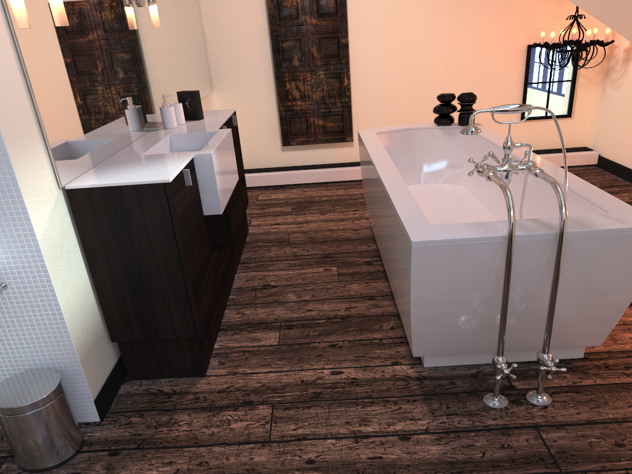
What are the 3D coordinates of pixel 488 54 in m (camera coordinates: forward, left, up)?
(4.74, -1.50, 1.77)

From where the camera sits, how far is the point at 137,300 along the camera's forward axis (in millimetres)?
2086

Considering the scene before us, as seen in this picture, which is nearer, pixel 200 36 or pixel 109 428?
pixel 109 428

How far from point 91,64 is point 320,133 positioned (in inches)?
115

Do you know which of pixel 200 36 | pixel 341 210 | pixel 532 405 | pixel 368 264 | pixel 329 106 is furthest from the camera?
pixel 329 106

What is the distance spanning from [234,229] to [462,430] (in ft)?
5.75

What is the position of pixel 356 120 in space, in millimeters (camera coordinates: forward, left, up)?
(4956, -366, 1253)

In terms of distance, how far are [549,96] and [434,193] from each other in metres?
2.21

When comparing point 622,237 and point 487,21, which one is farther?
point 487,21

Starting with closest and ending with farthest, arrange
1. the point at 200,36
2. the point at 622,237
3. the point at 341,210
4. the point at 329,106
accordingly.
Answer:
the point at 622,237 → the point at 341,210 → the point at 200,36 → the point at 329,106

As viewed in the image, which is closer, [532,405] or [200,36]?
[532,405]

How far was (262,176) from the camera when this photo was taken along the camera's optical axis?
4909 millimetres

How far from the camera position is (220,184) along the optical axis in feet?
7.81

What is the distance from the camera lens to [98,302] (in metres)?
2.11

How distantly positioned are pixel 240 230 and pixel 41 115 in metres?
1.82

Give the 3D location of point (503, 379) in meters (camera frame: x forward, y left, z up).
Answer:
(2.13, -0.73, -0.47)

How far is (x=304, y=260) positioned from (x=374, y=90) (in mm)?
2218

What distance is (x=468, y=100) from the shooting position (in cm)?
345

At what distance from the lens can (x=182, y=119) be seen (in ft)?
9.99

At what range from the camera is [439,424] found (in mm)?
1925

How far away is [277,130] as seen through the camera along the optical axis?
4.99 m

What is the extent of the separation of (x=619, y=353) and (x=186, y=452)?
174cm

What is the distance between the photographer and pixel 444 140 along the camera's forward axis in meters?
3.62
